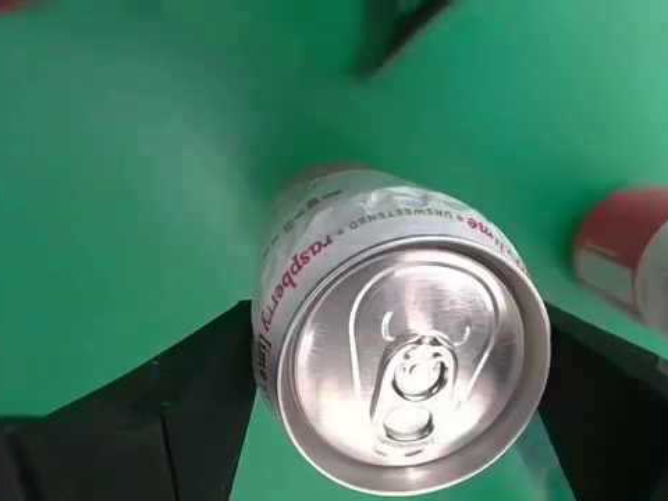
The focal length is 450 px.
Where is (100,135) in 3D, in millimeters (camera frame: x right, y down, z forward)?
(-110, -55, 219)

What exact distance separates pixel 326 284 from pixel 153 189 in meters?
0.173

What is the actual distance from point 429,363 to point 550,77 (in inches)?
7.30

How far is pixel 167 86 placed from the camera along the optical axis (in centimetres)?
21.4

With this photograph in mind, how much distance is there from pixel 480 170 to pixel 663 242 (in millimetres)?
86

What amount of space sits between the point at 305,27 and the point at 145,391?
18.9cm

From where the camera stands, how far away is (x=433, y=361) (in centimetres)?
8.6

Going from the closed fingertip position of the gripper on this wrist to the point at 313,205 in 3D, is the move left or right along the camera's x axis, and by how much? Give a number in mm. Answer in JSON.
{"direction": "left", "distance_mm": 21}

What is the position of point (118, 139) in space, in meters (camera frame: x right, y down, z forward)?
(-0.102, -0.053, 0.219)

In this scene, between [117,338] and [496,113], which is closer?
[496,113]

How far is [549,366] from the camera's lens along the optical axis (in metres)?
0.089

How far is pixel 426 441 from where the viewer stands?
0.092 m

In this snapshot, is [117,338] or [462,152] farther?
[117,338]

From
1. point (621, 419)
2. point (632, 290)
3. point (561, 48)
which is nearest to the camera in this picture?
point (621, 419)

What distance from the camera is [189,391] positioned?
7.0cm

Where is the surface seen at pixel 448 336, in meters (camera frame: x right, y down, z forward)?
(0.022, 0.016, 0.085)

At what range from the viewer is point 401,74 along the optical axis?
212 millimetres

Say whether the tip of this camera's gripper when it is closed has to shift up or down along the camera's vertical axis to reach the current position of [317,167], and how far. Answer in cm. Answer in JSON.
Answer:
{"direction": "up", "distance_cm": 5.8}

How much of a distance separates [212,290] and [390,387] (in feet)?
0.551

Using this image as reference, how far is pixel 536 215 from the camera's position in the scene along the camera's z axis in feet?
0.744

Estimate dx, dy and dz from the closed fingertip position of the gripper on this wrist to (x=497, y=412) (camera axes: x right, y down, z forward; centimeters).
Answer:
(1.8, 1.7, -1.6)

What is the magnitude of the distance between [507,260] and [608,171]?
18.4 centimetres

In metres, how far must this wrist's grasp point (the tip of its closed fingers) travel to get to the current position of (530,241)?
0.151

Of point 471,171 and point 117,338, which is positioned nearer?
point 471,171

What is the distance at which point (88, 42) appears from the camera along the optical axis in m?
0.209

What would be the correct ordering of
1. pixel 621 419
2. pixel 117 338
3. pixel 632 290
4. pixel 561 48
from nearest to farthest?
1. pixel 621 419
2. pixel 632 290
3. pixel 561 48
4. pixel 117 338

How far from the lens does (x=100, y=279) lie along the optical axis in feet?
0.772
